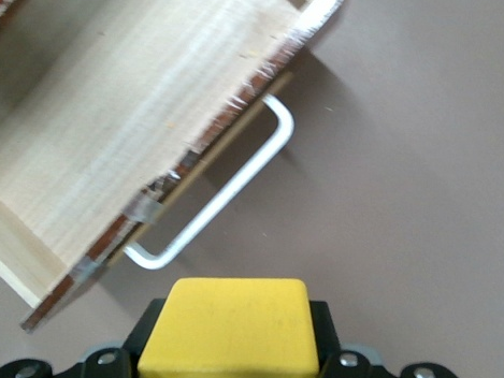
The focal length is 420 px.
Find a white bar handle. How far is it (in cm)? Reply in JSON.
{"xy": [148, 261], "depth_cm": 35.0}
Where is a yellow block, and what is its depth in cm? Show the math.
Position in the image: (229, 358)
Edges: (143, 353), (316, 353)
Apparent size = 316 - 143 = 173 px
Real size ~ 5.0 cm
Depth = focal length * real size / apparent size = 420 * 5.0 / 173 = 12.1 cm
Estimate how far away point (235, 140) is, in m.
0.452
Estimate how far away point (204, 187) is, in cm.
46.2
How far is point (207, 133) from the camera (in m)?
0.270
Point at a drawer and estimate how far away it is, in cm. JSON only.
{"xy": [162, 23], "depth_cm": 33.5}
